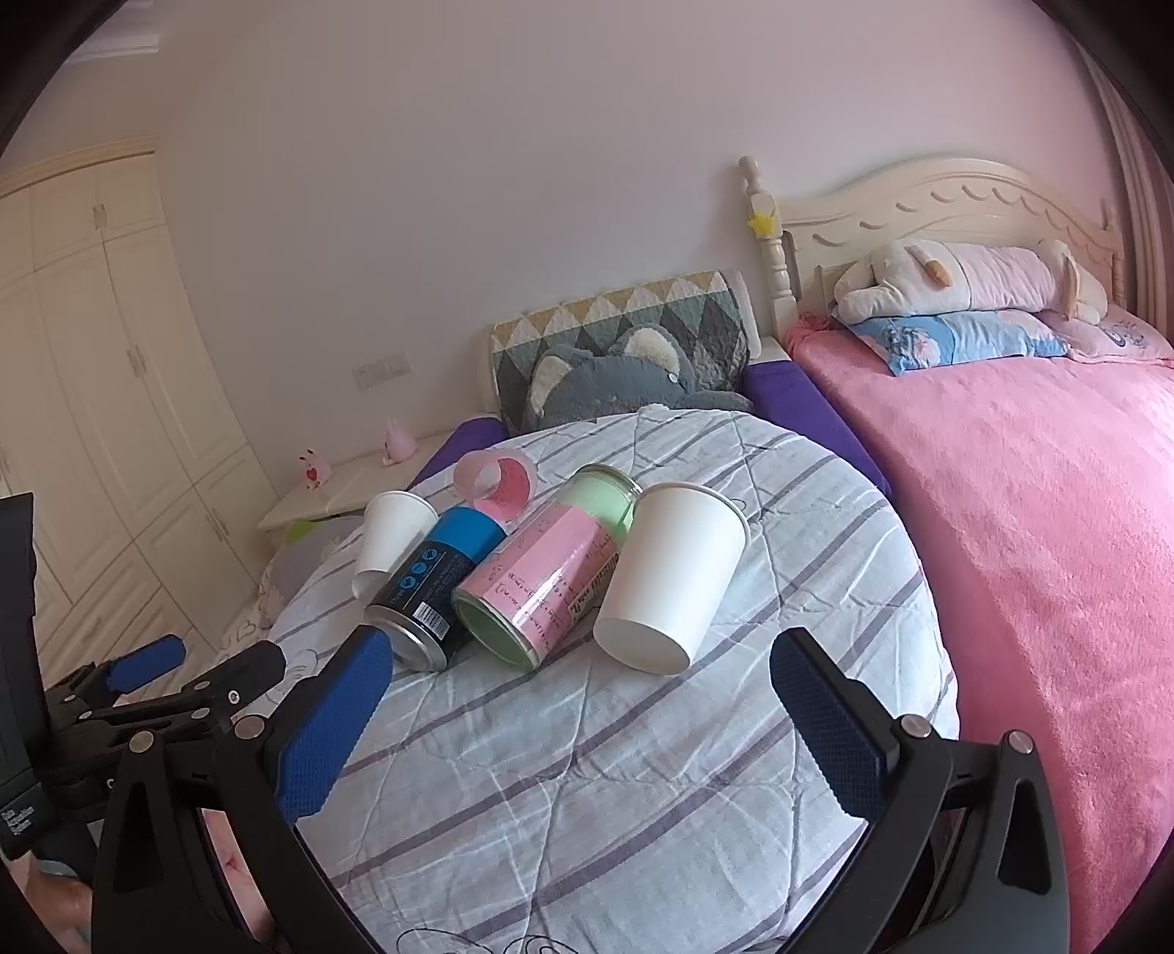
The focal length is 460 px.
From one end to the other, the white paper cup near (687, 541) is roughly 10.4 cm.
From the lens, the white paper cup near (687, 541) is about 22.7 cm away.
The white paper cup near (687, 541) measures 5.8 cm across.
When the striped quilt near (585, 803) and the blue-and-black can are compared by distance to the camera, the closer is the striped quilt.
